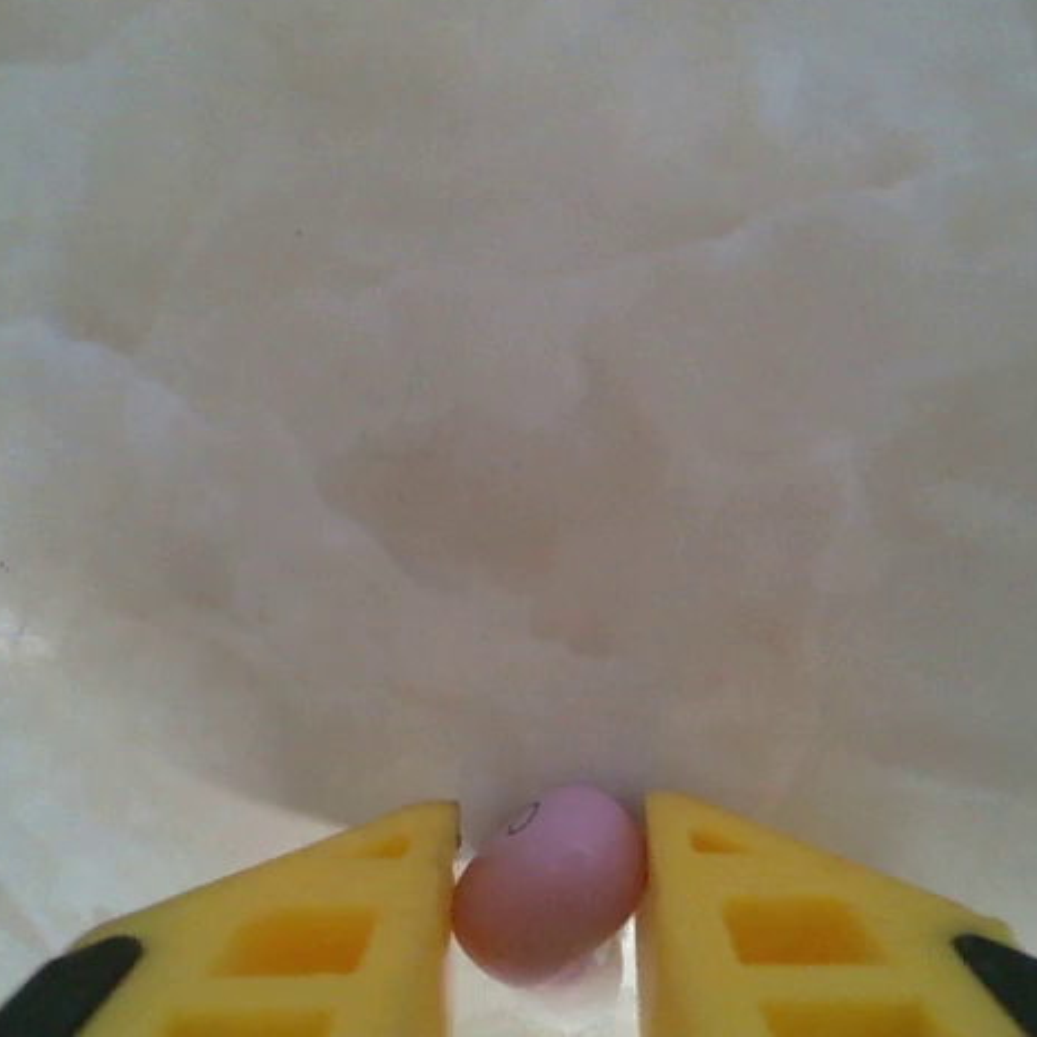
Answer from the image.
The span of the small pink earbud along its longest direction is 0.021 meters.
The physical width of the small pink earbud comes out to 0.015 meters.
